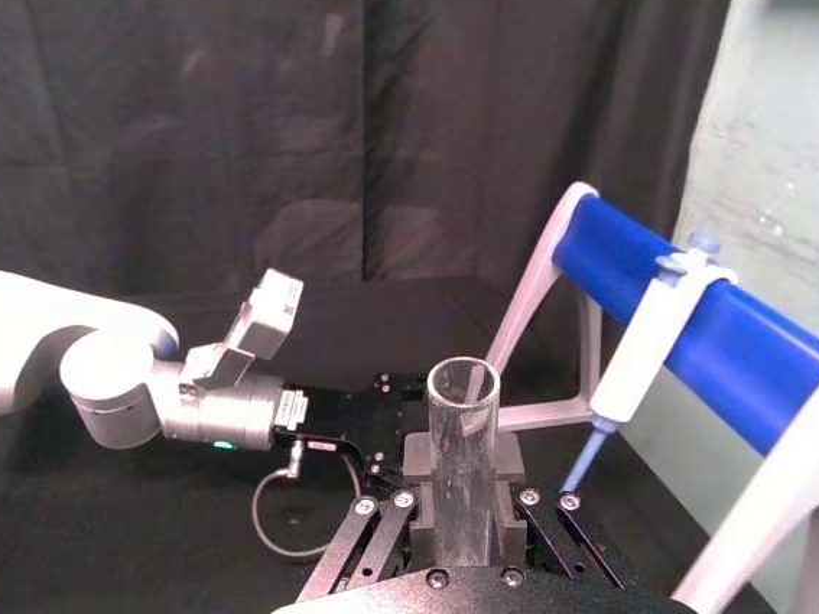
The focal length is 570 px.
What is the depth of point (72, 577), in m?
0.420
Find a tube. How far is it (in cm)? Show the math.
Location: (462, 382)
Edges: (432, 461), (494, 461)
Size in pixels = 494 - 432 = 62 px
Actual size ≈ 1.5 cm
Distance = focal length * actual size / size in pixels = 570 * 1.5 / 62 = 13.8 cm
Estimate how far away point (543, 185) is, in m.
0.857
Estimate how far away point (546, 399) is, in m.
0.664
